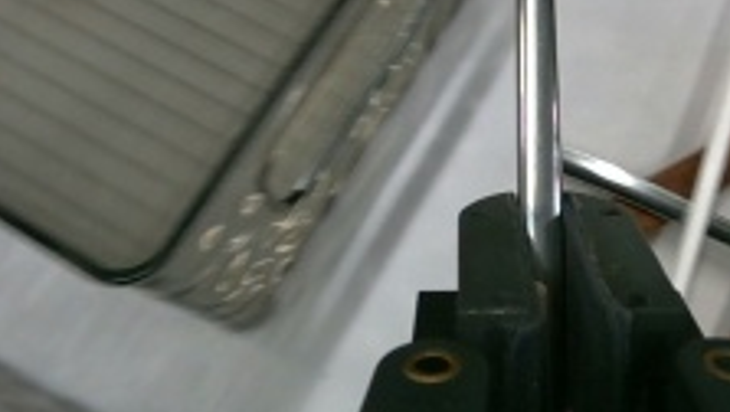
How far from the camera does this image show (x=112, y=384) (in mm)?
223

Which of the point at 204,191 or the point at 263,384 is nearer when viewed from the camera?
the point at 204,191

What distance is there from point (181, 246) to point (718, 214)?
158mm

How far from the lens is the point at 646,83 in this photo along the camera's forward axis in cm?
22.7

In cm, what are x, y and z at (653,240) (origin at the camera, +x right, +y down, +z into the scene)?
(8.9, 1.1, 20.9)

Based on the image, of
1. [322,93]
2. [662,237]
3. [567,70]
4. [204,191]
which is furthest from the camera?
[567,70]

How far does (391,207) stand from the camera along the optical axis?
227mm

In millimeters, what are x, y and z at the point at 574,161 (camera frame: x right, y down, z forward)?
(64, -14, 211)

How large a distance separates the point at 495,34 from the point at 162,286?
142 mm

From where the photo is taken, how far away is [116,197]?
0.791ft

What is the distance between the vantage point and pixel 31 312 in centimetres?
23.4

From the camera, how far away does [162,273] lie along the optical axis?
0.152m

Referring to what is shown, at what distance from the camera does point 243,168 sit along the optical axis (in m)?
0.160

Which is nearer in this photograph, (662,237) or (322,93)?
(322,93)

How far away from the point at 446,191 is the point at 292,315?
6.1cm

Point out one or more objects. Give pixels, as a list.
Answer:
- stick (535, 24)

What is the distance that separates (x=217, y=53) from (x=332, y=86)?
0.086 meters

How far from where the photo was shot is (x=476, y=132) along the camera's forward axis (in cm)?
23.1
